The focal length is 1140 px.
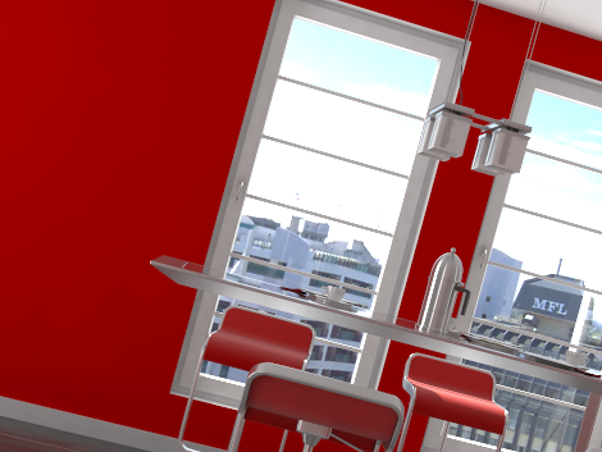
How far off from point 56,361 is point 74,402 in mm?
219

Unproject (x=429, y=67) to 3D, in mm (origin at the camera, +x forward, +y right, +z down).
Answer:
(5879, 666, -818)

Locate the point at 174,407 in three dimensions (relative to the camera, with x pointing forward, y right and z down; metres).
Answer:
(5.65, -0.62, 0.90)

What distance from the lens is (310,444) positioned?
2.97 m

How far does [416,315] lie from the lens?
5.74m

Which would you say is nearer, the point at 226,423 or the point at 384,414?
the point at 384,414

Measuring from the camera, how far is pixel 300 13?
5812 mm

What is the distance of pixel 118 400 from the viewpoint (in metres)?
5.63

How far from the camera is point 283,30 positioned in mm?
5807

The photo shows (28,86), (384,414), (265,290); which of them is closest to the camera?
(384,414)

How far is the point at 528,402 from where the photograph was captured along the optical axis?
233 inches

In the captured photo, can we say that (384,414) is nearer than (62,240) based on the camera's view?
Yes

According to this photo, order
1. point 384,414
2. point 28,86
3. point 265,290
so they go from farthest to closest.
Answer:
point 28,86 > point 265,290 > point 384,414

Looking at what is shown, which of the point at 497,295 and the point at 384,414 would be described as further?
the point at 497,295

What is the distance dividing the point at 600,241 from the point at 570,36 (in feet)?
3.55

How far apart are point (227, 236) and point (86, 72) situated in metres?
1.04

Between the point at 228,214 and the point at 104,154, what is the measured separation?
67 centimetres

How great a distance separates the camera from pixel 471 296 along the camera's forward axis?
5870mm

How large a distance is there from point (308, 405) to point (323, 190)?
3091 mm

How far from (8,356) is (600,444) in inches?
121

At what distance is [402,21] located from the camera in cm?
575

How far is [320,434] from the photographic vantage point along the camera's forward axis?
2.95m

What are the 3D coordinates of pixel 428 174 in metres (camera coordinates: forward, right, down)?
(5.88, 0.66, -0.27)
